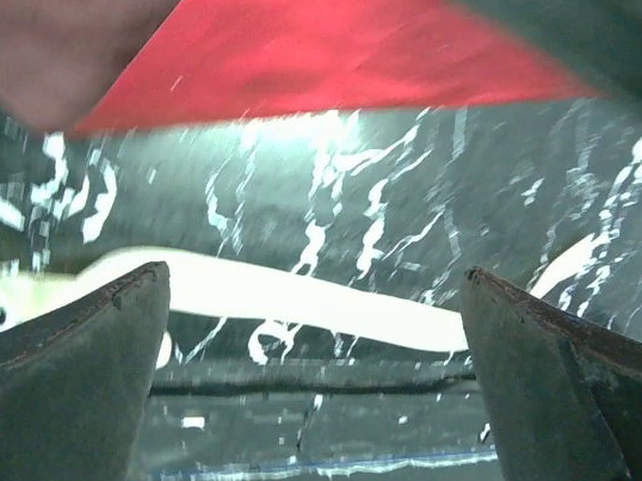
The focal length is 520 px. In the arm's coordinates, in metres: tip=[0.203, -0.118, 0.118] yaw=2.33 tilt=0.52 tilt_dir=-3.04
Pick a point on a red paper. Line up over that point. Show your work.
Red paper: pixel (313, 26)
Where the gripper would land: (240, 160)
Error right in the picture ~ 0.030 m
Error up in the picture ~ 0.057 m
Picture right, in the arm's axes = (cos(yaw), sin(yaw)) = (cos(2.33), sin(2.33)) = (-0.688, 0.725)
Picture up, in the arm's axes = (-sin(yaw), cos(yaw)) = (-0.725, -0.688)
Move = error right * picture right + error up * picture up = 0.030 * (-0.688, 0.725) + 0.057 * (-0.725, -0.688) = (-0.062, -0.017) m
New position = tip + move = (0.203, -0.118) + (-0.062, -0.017) = (0.141, -0.135) m
Distance to move = sqrt((-0.062)**2 + (-0.017)**2) = 0.064 m
Already lined up (within 0.02 m)? 0.064 >= 0.02, so no
